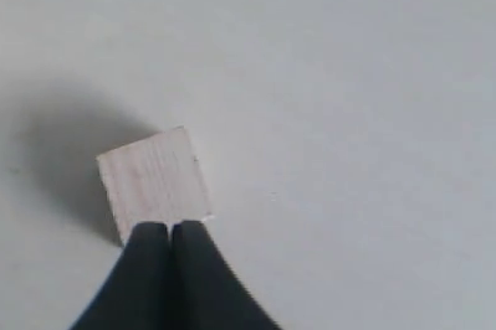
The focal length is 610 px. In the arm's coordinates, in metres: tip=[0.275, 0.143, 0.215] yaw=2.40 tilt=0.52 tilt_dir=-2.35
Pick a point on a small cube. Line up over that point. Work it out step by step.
Small cube: at (152, 176)
Where the gripper would land: (147, 222)
Offset right in the picture: about 0.001 m
Offset up in the picture: about 0.025 m
Picture right, in the arm's axes = (cos(yaw), sin(yaw)) = (cos(2.40), sin(2.40)) = (-0.737, 0.675)
Picture up, in the arm's axes = (-sin(yaw), cos(yaw)) = (-0.675, -0.737)
Move = offset right * picture right + offset up * picture up = 0.001 * (-0.737, 0.675) + 0.025 * (-0.675, -0.737) = (-0.018, -0.018) m
Goal = tip + move = (0.275, 0.143) + (-0.018, -0.018) = (0.257, 0.125) m
Distance to move = sqrt((-0.018)^2 + (-0.018)^2) = 0.025 m
Lined up before the move (within 0.02 m)? 0.025 >= 0.02, so no
